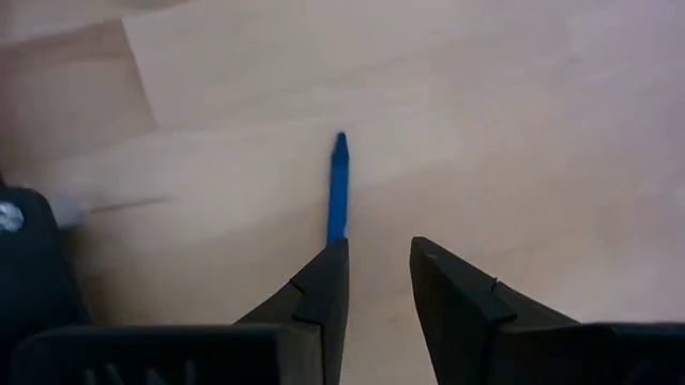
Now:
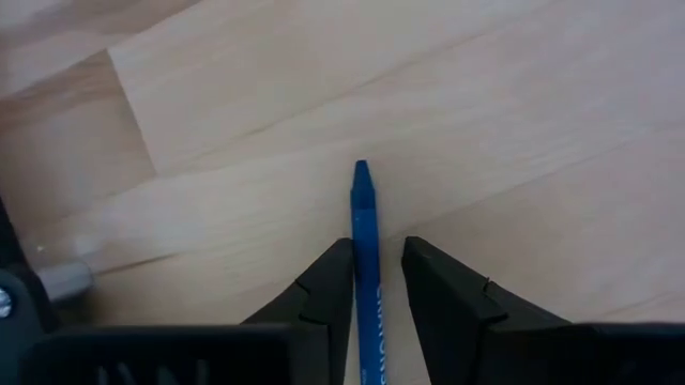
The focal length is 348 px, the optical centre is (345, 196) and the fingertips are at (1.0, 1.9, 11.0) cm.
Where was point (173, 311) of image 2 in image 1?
[159, 249]
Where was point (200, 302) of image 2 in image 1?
[185, 241]
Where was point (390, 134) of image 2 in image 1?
[362, 116]
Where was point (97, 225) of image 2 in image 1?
[88, 170]
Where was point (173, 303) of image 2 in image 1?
[160, 241]
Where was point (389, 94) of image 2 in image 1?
[362, 88]
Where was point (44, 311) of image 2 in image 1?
[54, 233]
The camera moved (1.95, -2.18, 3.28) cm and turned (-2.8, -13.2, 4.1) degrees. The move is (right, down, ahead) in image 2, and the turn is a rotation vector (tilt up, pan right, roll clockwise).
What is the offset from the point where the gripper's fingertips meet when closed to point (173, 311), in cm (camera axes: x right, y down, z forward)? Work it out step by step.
In image 1: (159, 249)
Lens distortion: small
With the camera's turn undone = (159, 249) rotated by (2.8, 13.2, -4.1) degrees = (256, 237)
Disparity in x = 256 − 173 = 83 px
Pixels from centre = 256 − 345 = -89 px
Depth = (focal length × move right − pixels from centre × move ahead) ÷ disparity = (348 × 1.95 − (-89) × 3.28) ÷ 83 = (678.6 − (-291.92)) ÷ 83 = 970.52 ÷ 83 = 11.7 cm
Right of the camera = (x − centre x) × depth ÷ focal length = (173 − 345) × 11.7 ÷ 348 = -5.8 cm
Down from the camera = (y − centre y) × depth ÷ focal length = (311 − 196) × 11.7 ÷ 348 = 3.9 cm
From the fingertips = (right, down, depth) − fingertips = (-5.8, 3.9, 11.7) − (1.0, 1.9, 11.0) = (-6.8, 2.0, 0.7) cm
Between the fingers? no
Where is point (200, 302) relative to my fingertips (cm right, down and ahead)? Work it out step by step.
In image 1: (185, 241)
Lens distortion: small
With the camera's turn undone = (185, 241) rotated by (2.8, 13.2, -4.1) degrees = (277, 229)
Disparity in x = 277 − 200 = 77 px
Pixels from centre = 277 − 345 = -68 px
Depth = (focal length × move right − pixels from centre × move ahead) ÷ disparity = (348 × 1.95 − (-68) × 3.28) ÷ 77 = (678.6 − (-223.04)) ÷ 77 = 901.64 ÷ 77 = 11.7 cm
Right of the camera = (x − centre x) × depth ÷ focal length = (200 − 345) × 11.7 ÷ 348 = -4.9 cm
Down from the camera = (y − centre y) × depth ÷ focal length = (302 − 196) × 11.7 ÷ 348 = 3.6 cm
From the fingertips = (right, down, depth) − fingertips = (-4.9, 3.6, 11.7) − (1.0, 1.9, 11.0) = (-5.9, 1.7, 0.7) cm
Between the fingers? no
